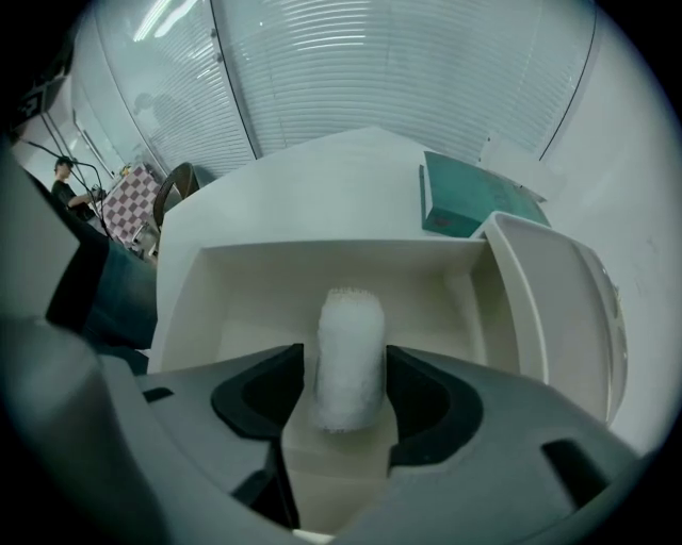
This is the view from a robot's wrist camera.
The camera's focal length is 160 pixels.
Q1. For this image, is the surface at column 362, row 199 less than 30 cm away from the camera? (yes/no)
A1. yes

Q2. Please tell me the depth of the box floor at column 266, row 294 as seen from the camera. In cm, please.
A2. ~14.3 cm

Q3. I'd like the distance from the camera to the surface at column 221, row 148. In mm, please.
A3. ~583 mm

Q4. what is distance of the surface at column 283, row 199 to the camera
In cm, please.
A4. ~20.8 cm

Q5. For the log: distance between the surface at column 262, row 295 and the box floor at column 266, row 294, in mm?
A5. ~5 mm

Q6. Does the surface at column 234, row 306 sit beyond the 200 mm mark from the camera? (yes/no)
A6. no

